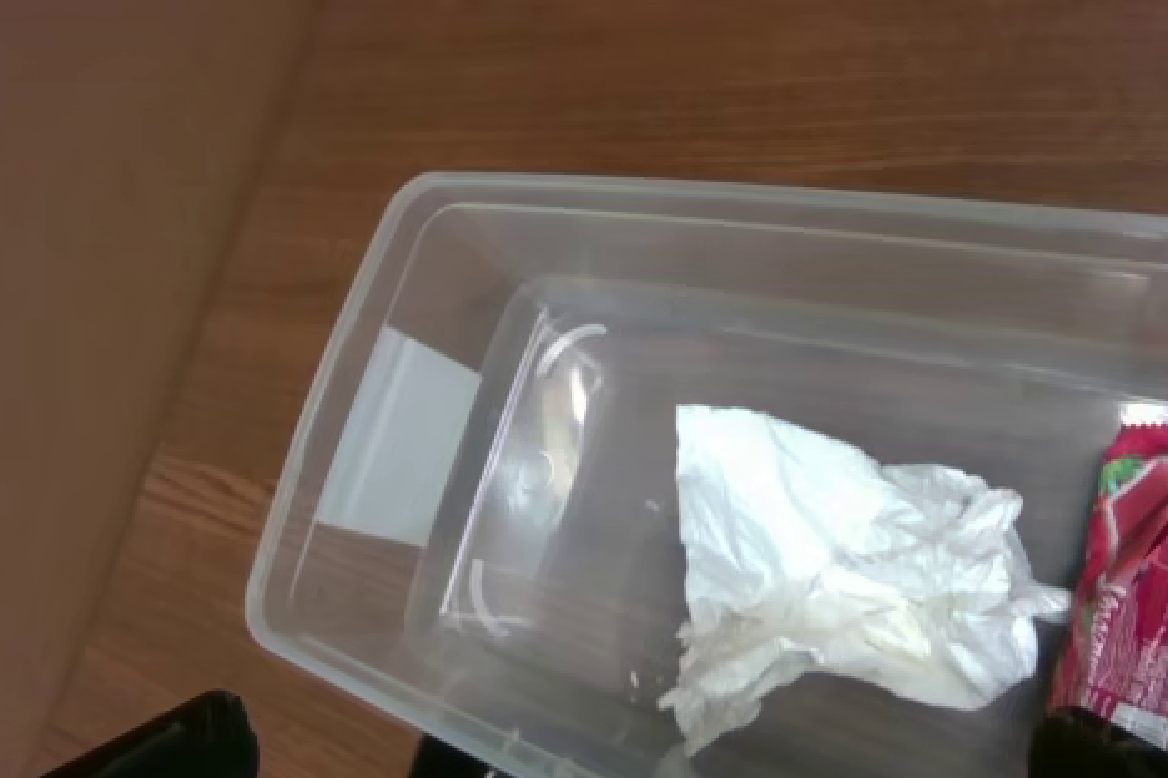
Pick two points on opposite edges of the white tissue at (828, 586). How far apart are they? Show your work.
True size ≈ 12.1 cm
Edge pixels: (688, 579), (1067, 598)
Apparent size = √((1067 - 688)² + (598 - 579)²) = 379 px
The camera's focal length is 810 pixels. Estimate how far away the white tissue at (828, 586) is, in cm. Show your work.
Distance = focal length × true size / apparent size = 810 × 12.1 / 379 = 25.9 cm
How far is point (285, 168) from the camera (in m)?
0.52
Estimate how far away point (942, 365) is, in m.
0.31
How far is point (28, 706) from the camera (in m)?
0.47
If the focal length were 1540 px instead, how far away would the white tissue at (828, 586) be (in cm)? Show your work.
Distance = focal length × true size / apparent size = 1540 × 12.1 / 379 = 49.2 cm
